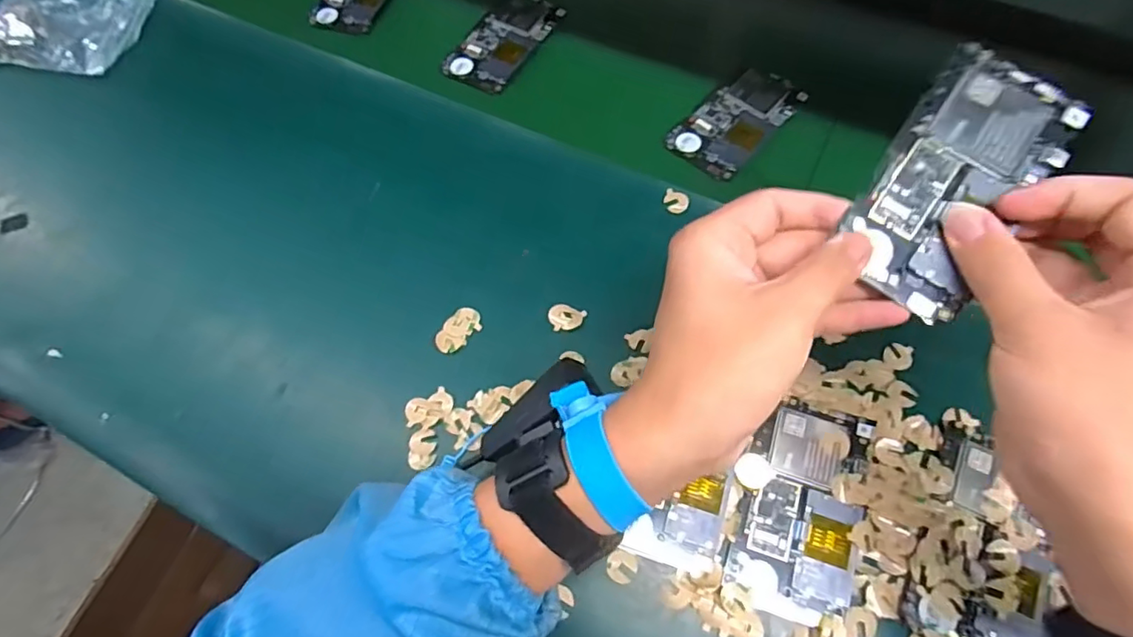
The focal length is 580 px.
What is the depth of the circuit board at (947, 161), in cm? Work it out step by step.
Opposite edges: (1032, 74), (880, 293)
True size ~ 12.5 cm
Size in pixels = sqrt((1032 - 880)**2 + (293 - 74)**2) = 267 px
Depth = focal length * true size / size in pixels = 580 * 12.5 / 267 = 27.2 cm
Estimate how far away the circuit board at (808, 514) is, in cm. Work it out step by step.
Opposite edges: (804, 403), (778, 617)
True size ~ 12.7 cm
Size in pixels = sqrt((804 - 778)**2 + (617 - 403)**2) = 216 px
Depth = focal length * true size / size in pixels = 580 * 12.7 / 216 = 34.1 cm
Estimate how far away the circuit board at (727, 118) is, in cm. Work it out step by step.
Opposite edges: (780, 76), (694, 166)
True size ~ 10.4 cm
Size in pixels = sqrt((780 - 694)**2 + (166 - 76)**2) = 124 px
Depth = focal length * true size / size in pixels = 580 * 10.4 / 124 = 48.6 cm
